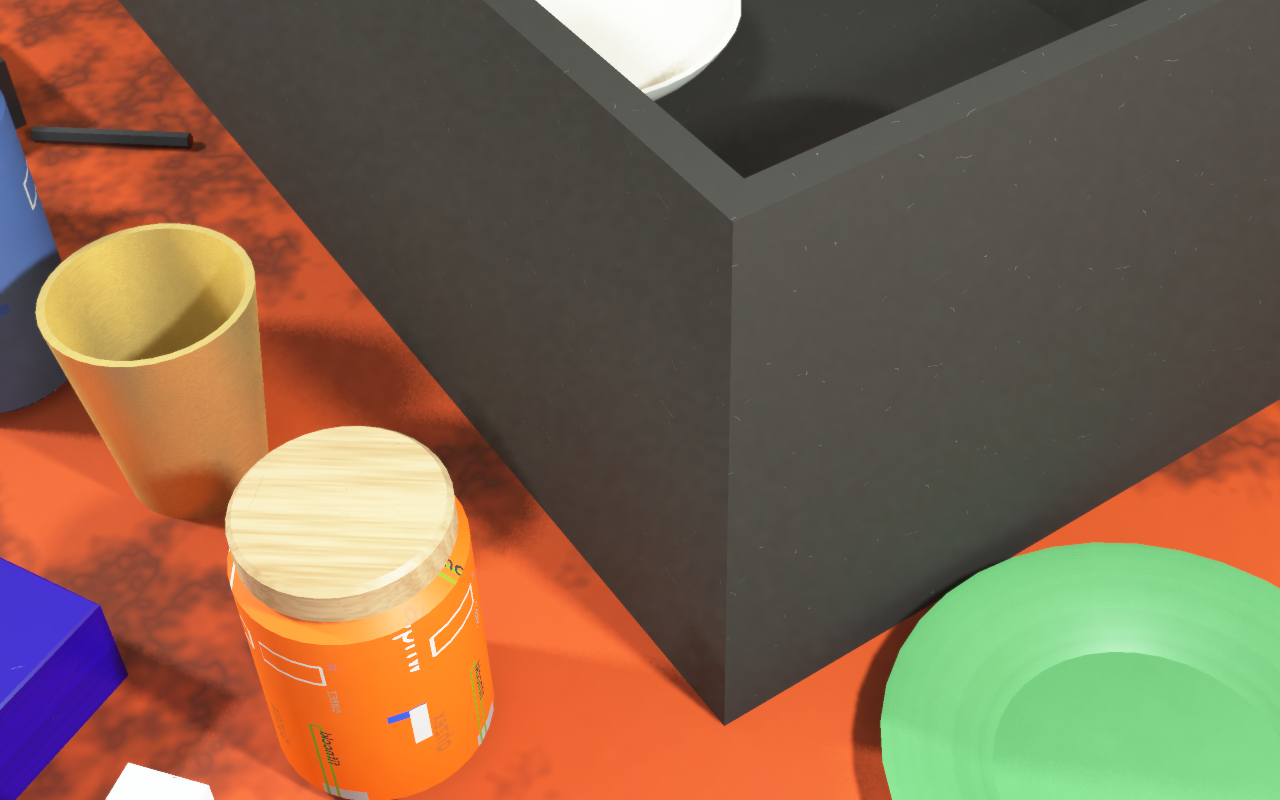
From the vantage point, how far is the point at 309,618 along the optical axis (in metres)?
0.489

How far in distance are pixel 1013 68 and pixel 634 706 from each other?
252 millimetres

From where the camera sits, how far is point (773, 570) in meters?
0.532

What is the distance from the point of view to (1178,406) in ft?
2.061

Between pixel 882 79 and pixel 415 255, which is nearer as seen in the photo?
pixel 415 255

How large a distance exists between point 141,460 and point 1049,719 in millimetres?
335

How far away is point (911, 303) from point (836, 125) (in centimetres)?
33.9

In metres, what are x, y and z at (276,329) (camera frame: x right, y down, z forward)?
(-0.155, -0.030, 0.722)

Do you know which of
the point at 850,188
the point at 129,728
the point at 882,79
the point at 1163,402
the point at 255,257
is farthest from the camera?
the point at 882,79

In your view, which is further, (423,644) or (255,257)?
(255,257)

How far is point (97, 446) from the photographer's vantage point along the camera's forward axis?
0.676 meters

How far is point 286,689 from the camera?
0.517 metres

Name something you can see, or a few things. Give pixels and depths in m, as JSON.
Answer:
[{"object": "jar", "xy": [362, 610], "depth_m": 0.487}]

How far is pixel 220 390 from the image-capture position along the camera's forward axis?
0.603 m

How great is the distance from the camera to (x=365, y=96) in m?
0.622

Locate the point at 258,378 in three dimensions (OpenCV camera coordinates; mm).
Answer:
(-141, -8, 627)

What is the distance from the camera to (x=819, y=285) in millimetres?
456

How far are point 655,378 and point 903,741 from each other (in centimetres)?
15.1
